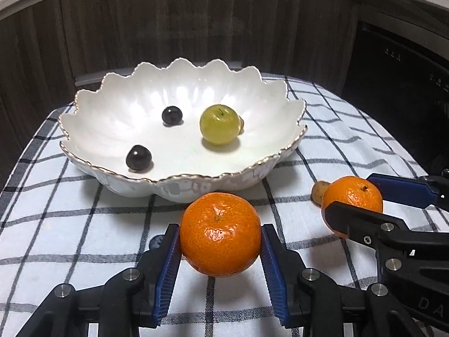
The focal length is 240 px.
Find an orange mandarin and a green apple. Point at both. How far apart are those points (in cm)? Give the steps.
Orange mandarin: at (220, 234), depth ~ 10.5 cm
Green apple: at (220, 123), depth ~ 26.1 cm
Offset in the image plane ~ 8.1 cm
Depth offset = 26.1 - 10.5 = 15.6 cm
Straight-line distance = sqrt(offset in the image plane**2 + depth offset**2) = sqrt(8.1**2 + 15.6**2) = 17.6 cm
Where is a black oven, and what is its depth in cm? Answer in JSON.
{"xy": [416, 100], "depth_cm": 45.7}
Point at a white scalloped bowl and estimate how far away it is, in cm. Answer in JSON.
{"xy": [99, 116], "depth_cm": 28.7}
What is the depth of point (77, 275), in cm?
16.1
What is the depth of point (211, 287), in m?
0.165
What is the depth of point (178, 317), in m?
0.145
